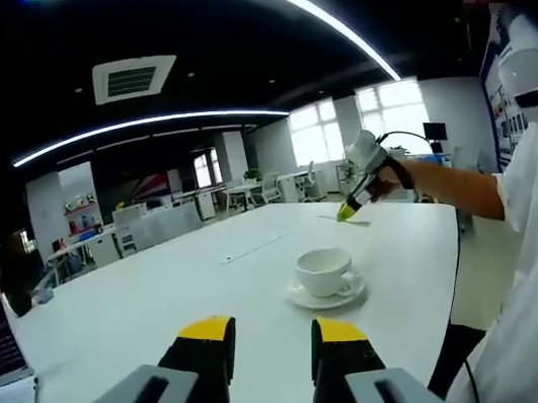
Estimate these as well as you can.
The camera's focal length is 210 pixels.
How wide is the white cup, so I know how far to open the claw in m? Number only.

0.087

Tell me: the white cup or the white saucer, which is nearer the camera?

white cup

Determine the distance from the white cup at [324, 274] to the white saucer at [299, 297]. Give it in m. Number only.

0.083

